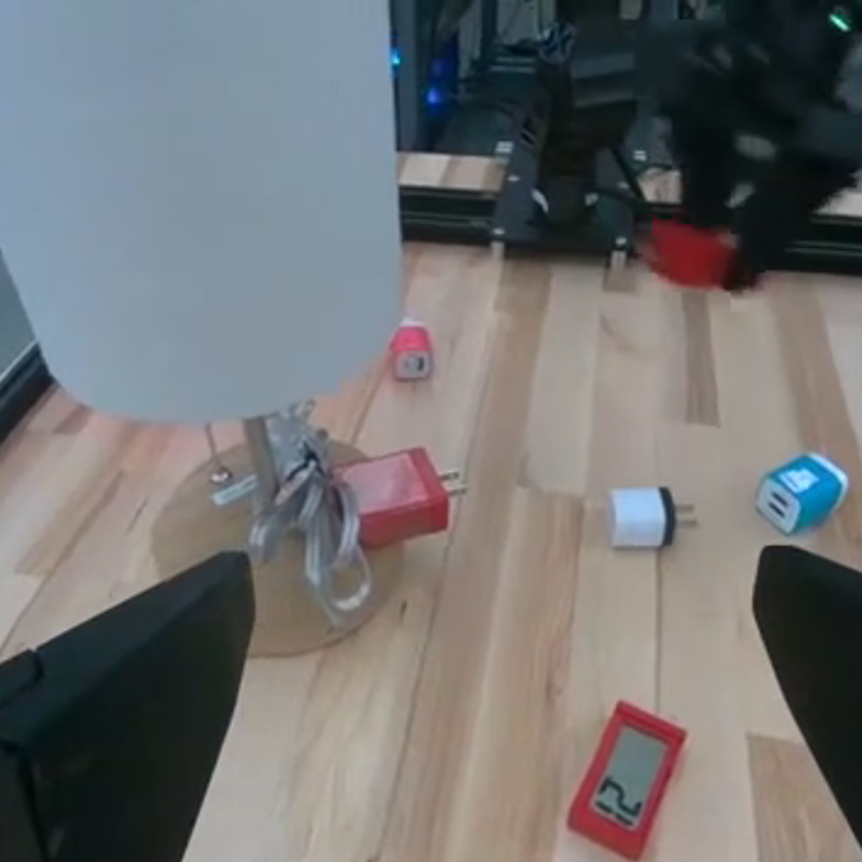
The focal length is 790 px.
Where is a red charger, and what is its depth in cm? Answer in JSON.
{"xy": [402, 490], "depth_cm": 42.9}
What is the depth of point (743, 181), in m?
0.41
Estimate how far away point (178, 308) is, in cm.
27.4
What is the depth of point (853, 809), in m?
0.09
